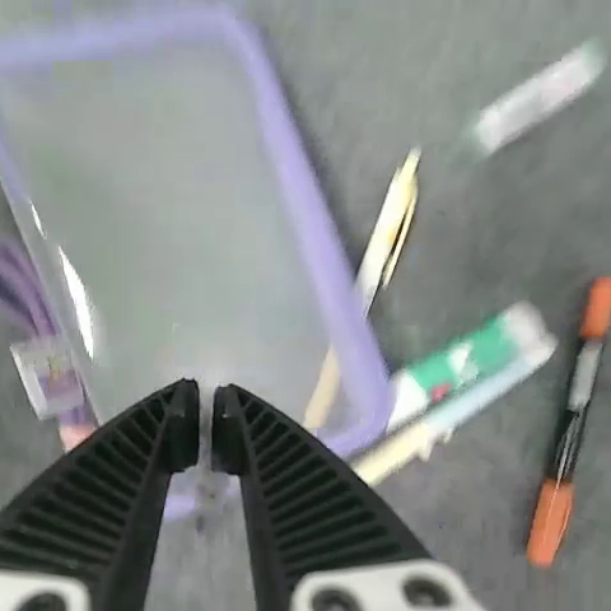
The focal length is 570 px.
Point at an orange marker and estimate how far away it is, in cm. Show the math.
Pixel: (567, 446)
Edge pixels: (539, 567), (608, 277)
Size in the image = √((608 − 539)² + (567 − 277)²) = 298 px
Real size ≈ 14.1 cm
Distance from the camera = focal length × real size ÷ size in the image = 570 × 14.1 ÷ 298 = 27.0 cm
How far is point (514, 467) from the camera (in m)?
0.28
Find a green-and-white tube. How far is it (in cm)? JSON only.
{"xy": [471, 369], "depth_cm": 25.9}
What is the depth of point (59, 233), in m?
0.26
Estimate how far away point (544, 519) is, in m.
0.27
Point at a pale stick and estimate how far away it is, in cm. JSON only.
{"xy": [388, 234], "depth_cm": 26.6}
